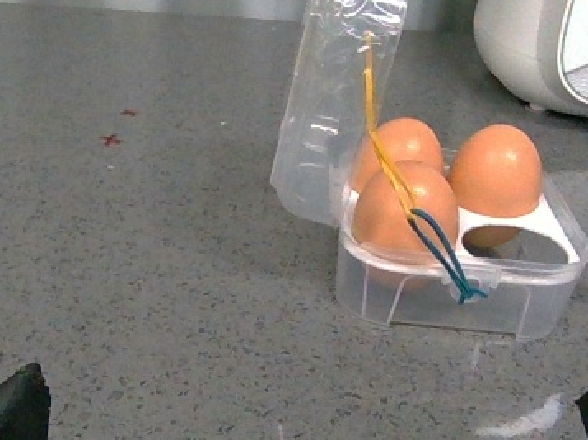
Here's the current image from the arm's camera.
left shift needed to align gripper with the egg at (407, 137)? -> No
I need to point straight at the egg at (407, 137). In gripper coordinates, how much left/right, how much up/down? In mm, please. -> Right by 57 mm; down by 32 mm
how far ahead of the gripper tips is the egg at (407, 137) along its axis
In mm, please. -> 197 mm
